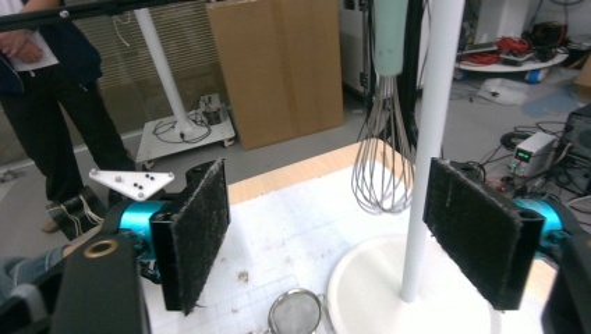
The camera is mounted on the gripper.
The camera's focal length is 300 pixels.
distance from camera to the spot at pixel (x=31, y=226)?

Approximately 1676 mm.

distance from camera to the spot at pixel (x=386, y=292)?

Approximately 396 mm.

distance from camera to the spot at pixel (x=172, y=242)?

Approximately 66 mm.

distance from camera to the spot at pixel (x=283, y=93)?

Approximately 1906 mm.

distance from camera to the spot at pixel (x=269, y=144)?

Approximately 2066 mm.

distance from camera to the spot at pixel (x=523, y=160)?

Approximately 1401 mm.

